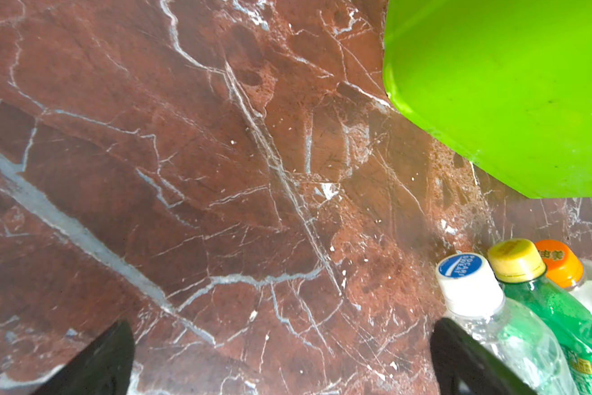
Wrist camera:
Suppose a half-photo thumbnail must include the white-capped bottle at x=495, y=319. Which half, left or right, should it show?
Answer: right
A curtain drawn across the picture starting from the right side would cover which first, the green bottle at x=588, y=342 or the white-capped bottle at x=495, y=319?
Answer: the green bottle
